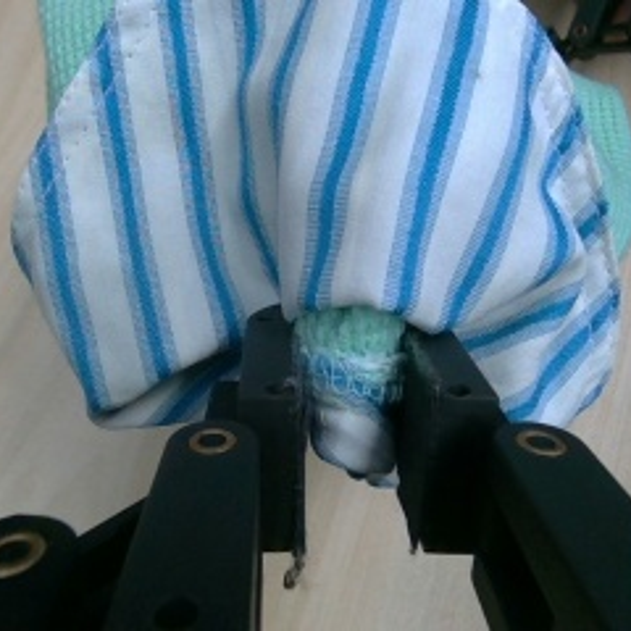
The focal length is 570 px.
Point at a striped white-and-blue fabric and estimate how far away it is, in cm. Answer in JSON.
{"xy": [327, 169], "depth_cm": 8.6}
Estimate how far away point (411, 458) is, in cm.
8.5
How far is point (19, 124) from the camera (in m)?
0.259
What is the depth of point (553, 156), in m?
0.092
